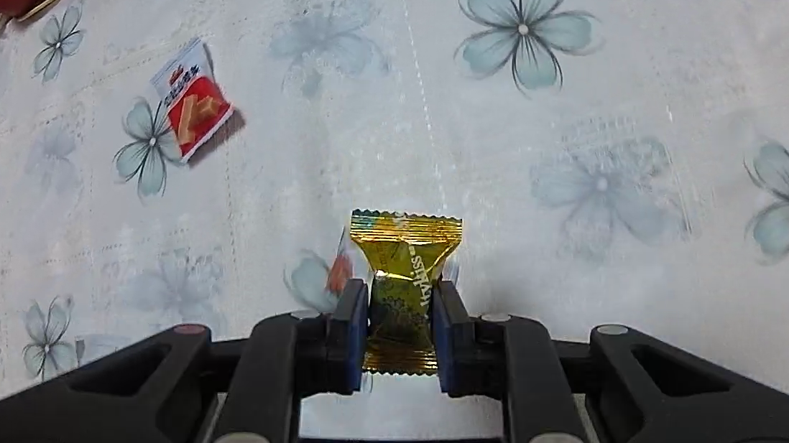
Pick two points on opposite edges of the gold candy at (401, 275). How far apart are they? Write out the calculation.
Actual span ≈ 4.5 cm
Edge pixels: (393, 372), (407, 214)
Span in the image = √((407 - 393)² + (372 - 214)²) = 159 px
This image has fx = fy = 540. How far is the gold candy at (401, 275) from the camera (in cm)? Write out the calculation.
Distance from the camera = focal length × actual span / span in the image = 540 × 4.5 / 159 = 15.3 cm
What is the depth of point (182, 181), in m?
0.324
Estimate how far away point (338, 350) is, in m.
0.099
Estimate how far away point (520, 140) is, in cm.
27.0
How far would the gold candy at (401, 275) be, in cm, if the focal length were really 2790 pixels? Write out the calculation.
Distance from the camera = focal length × actual span / span in the image = 2790 × 4.5 / 159 = 79.0 cm
